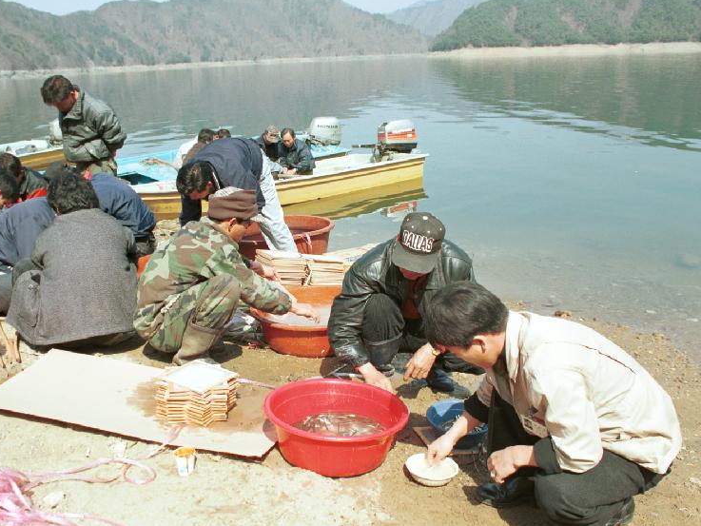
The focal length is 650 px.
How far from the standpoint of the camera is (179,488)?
308 centimetres

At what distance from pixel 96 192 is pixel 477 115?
24.4m

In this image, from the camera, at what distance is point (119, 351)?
4.74 meters

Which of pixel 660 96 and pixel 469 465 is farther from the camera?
pixel 660 96

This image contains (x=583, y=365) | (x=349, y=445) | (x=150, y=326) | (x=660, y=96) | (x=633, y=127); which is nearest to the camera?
(x=583, y=365)

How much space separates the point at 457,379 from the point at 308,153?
8.16 meters

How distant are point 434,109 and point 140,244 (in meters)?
27.2

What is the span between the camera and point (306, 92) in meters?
47.7

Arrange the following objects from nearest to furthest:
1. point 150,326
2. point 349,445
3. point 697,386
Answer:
1. point 349,445
2. point 150,326
3. point 697,386

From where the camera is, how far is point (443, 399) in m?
4.28

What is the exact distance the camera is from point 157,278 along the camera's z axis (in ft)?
13.7

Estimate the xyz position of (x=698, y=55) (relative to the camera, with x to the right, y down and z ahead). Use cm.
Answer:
(4036, -2405, 7577)

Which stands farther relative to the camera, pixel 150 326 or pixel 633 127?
pixel 633 127

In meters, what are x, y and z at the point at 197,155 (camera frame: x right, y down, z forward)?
(-1.37, -0.96, 5.78)

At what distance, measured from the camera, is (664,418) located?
8.69 ft

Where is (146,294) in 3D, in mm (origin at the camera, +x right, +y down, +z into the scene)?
(-1333, 206, 4223)

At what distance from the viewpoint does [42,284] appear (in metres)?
4.34

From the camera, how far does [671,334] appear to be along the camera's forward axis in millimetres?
6658

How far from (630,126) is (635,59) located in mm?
57498

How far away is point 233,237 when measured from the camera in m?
4.32

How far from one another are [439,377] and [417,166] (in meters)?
9.85

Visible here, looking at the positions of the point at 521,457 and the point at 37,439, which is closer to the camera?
the point at 521,457

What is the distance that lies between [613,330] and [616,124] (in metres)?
19.2
